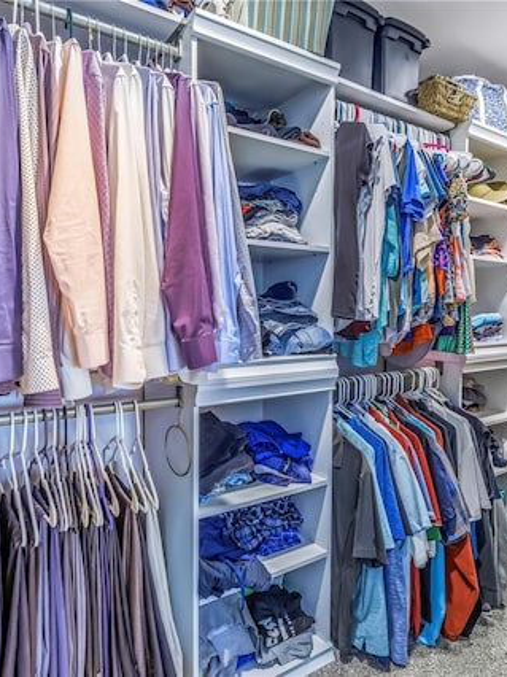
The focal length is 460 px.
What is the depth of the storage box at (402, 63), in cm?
187.0
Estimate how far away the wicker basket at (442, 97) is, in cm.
193.1
